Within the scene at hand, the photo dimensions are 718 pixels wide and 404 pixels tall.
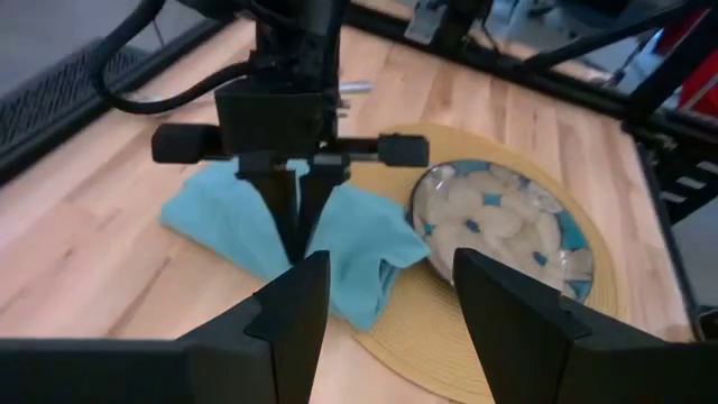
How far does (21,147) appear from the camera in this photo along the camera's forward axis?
14.37 inches

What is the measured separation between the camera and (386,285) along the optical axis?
0.33 metres

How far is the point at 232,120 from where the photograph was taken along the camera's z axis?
17.8cm

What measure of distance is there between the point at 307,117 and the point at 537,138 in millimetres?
479

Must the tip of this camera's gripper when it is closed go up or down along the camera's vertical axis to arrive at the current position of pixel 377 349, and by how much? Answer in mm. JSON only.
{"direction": "down", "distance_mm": 107}

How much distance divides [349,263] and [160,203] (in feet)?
0.67

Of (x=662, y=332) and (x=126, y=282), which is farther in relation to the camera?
(x=662, y=332)

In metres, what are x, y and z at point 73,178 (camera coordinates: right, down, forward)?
(-0.295, -0.027, 0.367)

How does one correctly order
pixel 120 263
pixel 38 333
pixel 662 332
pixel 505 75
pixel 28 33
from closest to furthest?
pixel 38 333, pixel 120 263, pixel 662 332, pixel 505 75, pixel 28 33

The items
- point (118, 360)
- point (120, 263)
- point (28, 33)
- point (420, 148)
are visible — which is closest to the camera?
point (118, 360)

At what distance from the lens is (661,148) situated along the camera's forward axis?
2.037 feet

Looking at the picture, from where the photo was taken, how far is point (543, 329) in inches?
2.56

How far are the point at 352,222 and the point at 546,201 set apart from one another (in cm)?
25.4

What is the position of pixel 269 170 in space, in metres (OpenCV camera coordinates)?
(-0.058, -0.023, 0.231)

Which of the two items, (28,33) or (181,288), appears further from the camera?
(28,33)

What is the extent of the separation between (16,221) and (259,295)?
0.39m

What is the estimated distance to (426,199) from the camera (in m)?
0.41

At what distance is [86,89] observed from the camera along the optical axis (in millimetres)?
425

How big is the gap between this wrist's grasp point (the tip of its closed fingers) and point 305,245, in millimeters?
159

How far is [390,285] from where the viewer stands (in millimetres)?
338

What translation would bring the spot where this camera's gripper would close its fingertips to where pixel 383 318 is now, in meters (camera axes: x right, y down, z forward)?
(0.010, 0.085, 0.227)

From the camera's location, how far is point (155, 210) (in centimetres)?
36.3

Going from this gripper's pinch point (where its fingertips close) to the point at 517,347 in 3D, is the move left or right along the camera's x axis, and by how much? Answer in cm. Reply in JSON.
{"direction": "right", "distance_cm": 2.2}

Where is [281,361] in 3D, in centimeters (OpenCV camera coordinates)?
(-1.4, 2.6, 6.1)

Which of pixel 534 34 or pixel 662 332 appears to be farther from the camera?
pixel 534 34

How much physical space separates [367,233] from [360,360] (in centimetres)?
11.3
